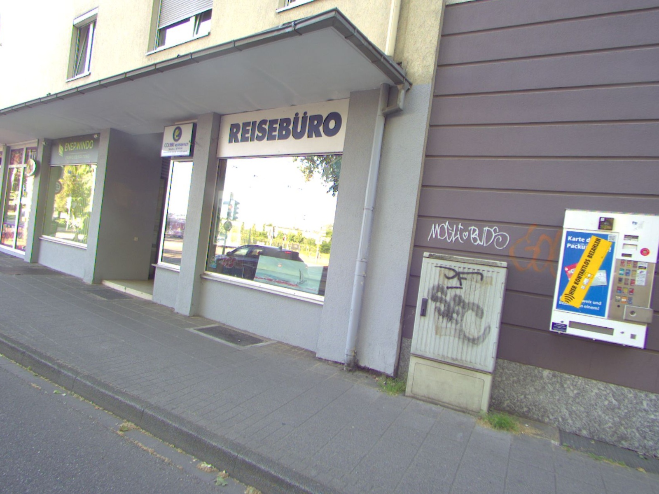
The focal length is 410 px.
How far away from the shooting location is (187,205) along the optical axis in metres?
6.97

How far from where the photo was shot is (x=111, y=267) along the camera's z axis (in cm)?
867

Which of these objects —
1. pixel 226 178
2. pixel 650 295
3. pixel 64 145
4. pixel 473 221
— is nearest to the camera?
pixel 650 295

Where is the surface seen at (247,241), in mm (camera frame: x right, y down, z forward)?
(-1782, -102, 8801)

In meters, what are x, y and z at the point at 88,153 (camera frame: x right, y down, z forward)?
(-5.48, -2.04, 9.19)

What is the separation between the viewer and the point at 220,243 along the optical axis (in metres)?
6.40

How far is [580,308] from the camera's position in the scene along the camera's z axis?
3.44m

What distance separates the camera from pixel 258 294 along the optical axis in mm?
5819

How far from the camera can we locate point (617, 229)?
337 cm

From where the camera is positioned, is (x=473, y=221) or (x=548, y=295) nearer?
(x=548, y=295)

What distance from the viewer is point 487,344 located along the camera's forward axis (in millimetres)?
3672

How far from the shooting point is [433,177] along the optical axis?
14.2 ft

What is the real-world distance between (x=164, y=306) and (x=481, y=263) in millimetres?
5427

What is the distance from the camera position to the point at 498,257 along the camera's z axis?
4.04m

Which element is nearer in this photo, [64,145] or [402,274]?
[402,274]

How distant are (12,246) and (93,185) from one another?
5.33 meters

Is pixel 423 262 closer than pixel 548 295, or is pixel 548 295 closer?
pixel 548 295

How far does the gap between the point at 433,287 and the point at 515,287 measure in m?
0.78

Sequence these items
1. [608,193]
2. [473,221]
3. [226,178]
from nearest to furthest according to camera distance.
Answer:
[608,193] < [473,221] < [226,178]

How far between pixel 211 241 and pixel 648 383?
570 centimetres

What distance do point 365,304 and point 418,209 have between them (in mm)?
1160

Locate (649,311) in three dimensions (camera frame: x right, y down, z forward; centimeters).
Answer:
(248, 48, 319)

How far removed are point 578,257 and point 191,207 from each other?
540 cm
